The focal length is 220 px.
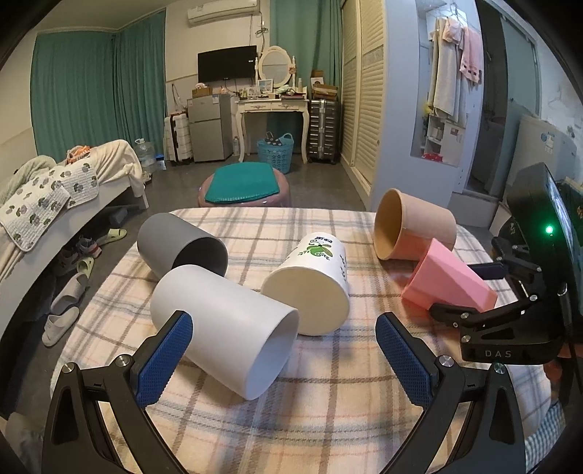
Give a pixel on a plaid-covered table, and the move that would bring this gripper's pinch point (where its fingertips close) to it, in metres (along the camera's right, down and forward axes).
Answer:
(328,412), offset (0.034, 0.085, 0.002)

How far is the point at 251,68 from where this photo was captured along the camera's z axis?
1959 mm

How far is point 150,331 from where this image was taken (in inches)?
7.26

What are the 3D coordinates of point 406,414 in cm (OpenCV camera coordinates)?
(9.6, 12.8, 12.0)

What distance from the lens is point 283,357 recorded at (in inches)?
6.52

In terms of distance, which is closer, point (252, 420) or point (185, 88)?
point (252, 420)

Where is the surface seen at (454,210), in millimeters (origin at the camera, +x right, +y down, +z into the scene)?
(1249, -286, 1269)

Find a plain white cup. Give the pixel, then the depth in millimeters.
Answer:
(226, 321), 123 millimeters

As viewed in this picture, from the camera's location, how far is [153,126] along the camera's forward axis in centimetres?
248.6

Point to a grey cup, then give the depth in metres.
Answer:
(179, 244), 0.184 metres

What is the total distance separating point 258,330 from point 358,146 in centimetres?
188.5

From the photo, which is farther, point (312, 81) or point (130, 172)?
point (312, 81)

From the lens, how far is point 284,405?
0.138 meters

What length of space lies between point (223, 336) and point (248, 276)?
0.132m

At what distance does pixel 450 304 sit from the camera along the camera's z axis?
16.1 cm

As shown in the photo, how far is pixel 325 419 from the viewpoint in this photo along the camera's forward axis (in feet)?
0.419

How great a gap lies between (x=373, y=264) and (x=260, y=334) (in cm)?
19.3

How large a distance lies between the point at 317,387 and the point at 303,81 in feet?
9.085

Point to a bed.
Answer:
(55, 197)

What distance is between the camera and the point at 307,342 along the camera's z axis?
0.599ft

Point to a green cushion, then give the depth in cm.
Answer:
[244, 186], 57.0 cm
